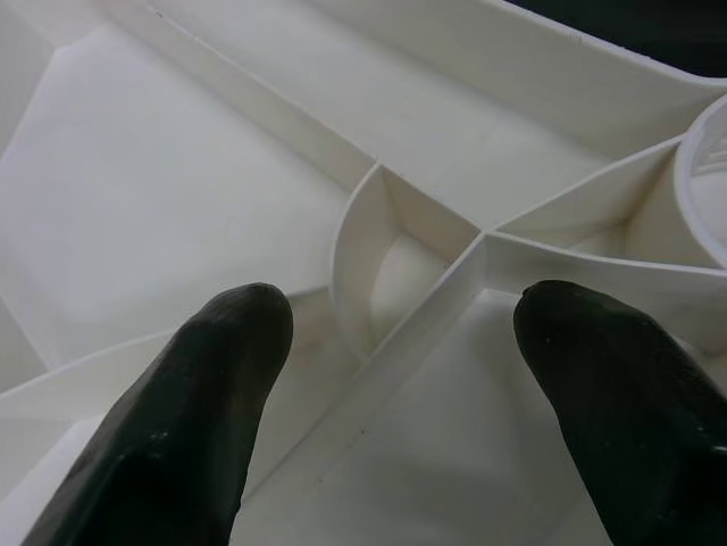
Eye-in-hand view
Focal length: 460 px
**Please tell me the depth of the spot at (208,203) as seen from the camera. (in millimeters)**
162mm

**Please tell me the depth of the spot at (176,396) as seen from the camera. (in millimeters)**
60mm

**Please tell me the depth of the spot at (187,230) as seen from the camera. (in millimeters)**
160mm

**Please tell me the depth of the rib junction near (473,256) as seen from the camera. (in millimeters)**
109mm

**Please tell me the depth of the spot at (73,316) as seen from the camera. (in millimeters)**
160mm

**Please tell me the depth of the spot at (473,396) as seen from the camera. (in millimeters)**
108mm

